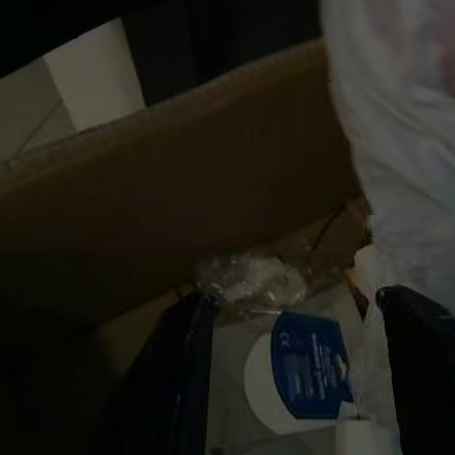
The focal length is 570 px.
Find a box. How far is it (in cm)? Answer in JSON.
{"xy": [7, 298], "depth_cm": 32.3}
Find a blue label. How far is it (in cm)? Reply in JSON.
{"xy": [310, 361], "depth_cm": 36.0}
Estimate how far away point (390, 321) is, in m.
0.10
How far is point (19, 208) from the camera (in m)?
0.28
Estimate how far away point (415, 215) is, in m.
0.17
